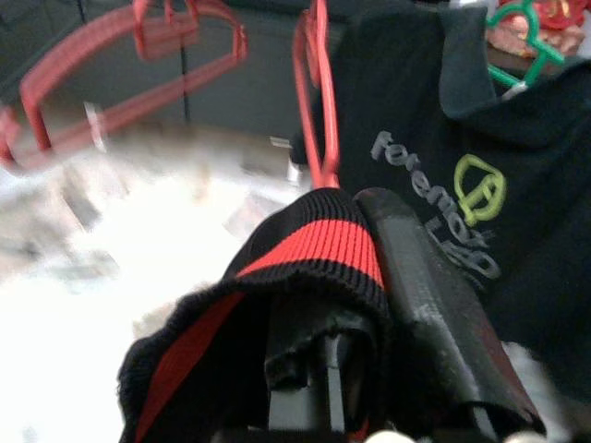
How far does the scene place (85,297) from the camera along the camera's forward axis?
3.138 feet

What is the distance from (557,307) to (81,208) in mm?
1251

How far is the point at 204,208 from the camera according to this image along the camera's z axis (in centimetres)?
125.0

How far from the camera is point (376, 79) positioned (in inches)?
15.69

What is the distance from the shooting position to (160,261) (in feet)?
3.49

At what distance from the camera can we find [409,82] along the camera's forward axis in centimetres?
37.8

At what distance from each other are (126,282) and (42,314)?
0.646 ft

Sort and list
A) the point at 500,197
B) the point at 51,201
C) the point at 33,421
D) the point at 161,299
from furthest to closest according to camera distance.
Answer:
the point at 51,201 → the point at 161,299 → the point at 33,421 → the point at 500,197

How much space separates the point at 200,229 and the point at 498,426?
45.81 inches

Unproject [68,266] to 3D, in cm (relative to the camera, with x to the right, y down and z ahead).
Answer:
(-62.7, 12.9, 101.7)

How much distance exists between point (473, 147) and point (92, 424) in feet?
2.84

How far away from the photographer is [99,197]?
1226 mm

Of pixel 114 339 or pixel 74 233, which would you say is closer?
pixel 114 339

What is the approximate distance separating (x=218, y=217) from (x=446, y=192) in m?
0.93

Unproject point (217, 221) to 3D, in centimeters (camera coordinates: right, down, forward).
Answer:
(-26.0, 0.7, 121.0)

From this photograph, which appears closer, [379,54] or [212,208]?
[379,54]

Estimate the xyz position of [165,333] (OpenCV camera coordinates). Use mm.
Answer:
(-24, 21, 68)

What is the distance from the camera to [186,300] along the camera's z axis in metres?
0.07

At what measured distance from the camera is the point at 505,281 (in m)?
0.39

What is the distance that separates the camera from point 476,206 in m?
0.38

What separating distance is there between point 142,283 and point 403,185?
0.81 meters

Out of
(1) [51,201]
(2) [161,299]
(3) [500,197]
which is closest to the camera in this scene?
(3) [500,197]

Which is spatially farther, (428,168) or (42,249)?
(42,249)
